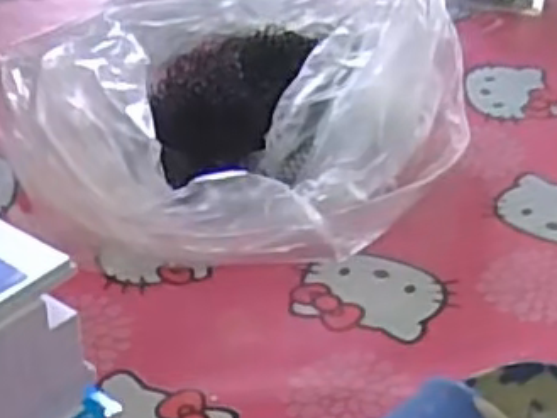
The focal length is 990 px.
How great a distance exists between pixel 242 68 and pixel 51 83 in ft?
0.419

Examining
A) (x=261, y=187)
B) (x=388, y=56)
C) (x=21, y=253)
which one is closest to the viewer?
(x=21, y=253)

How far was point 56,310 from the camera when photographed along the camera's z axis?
0.996ft

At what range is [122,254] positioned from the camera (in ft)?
1.874

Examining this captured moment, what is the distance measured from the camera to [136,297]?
0.557 meters

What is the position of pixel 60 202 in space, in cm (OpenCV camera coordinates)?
(-12.9, -0.4, 58.2)

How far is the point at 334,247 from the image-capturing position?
0.545m

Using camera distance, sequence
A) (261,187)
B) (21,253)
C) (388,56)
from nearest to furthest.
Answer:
(21,253) → (261,187) → (388,56)

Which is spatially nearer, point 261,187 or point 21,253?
point 21,253

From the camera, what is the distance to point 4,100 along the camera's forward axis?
609 mm

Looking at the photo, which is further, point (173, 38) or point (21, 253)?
point (173, 38)

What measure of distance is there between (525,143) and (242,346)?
0.288m

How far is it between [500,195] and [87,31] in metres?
0.289

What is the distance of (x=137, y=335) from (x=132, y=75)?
0.154m

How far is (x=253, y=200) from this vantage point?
0.535m

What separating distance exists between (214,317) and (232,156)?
0.357ft

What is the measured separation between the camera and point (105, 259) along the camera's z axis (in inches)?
22.86

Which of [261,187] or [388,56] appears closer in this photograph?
[261,187]

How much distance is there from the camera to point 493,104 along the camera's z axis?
0.752 metres

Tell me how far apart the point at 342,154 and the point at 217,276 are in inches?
4.33

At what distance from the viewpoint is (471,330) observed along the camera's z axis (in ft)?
1.781

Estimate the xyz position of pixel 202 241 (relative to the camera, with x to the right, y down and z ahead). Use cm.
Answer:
(-4.2, 1.8, 53.5)

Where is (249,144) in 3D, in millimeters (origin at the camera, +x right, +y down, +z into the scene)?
(-18, -39, 614)
